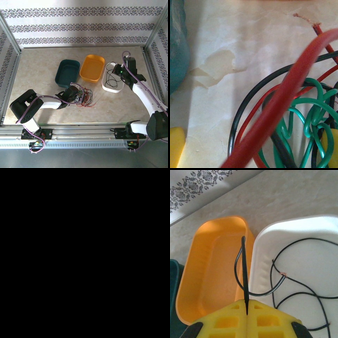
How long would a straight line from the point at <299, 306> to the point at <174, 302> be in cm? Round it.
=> 27
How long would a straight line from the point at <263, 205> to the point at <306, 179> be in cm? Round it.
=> 12
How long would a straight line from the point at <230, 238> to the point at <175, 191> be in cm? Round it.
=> 26
